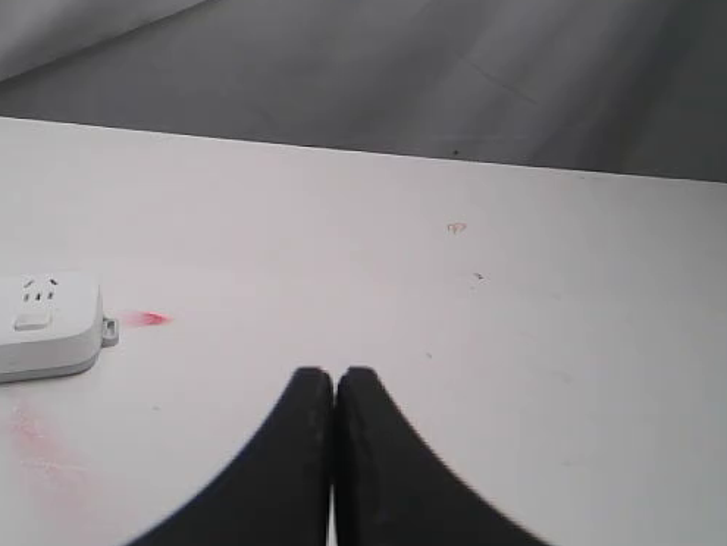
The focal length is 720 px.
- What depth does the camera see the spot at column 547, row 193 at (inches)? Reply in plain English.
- Measured from the camera, the spot at column 547, row 193 is 25.9 inches away.
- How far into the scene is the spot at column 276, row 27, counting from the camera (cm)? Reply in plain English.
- In this image, the depth of the spot at column 276, row 27 is roughly 90.5 centimetres.
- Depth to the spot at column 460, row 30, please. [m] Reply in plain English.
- The estimated depth of the spot at column 460, row 30 from the camera is 0.904 metres.
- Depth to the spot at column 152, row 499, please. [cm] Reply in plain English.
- Looking through the camera, the spot at column 152, row 499 is about 34.1 centimetres away.
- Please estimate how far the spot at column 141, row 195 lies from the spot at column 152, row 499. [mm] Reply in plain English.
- The direct distance between the spot at column 141, row 195 and the spot at column 152, row 499 works out to 311 millimetres.
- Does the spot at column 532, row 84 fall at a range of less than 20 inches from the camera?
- Nope.
